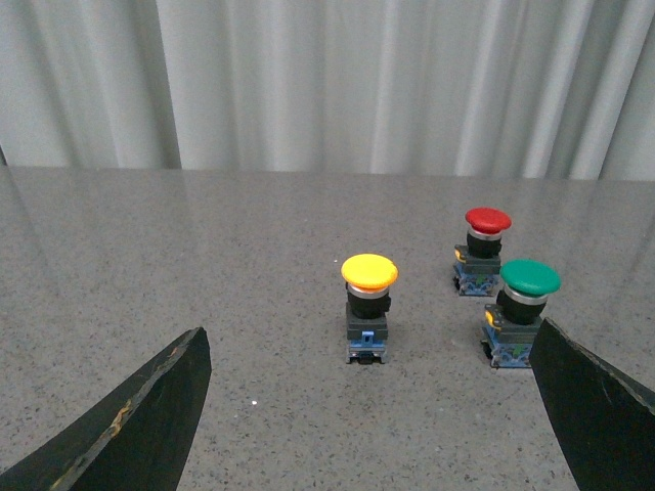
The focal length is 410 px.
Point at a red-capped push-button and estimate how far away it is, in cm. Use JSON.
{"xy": [487, 220], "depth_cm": 34.7}
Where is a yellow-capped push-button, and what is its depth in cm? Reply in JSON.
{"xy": [366, 271], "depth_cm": 27.7}
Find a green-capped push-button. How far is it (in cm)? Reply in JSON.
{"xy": [528, 276], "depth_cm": 27.3}
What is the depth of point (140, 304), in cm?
36.2
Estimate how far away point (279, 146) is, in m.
0.66
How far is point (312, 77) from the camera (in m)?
0.62
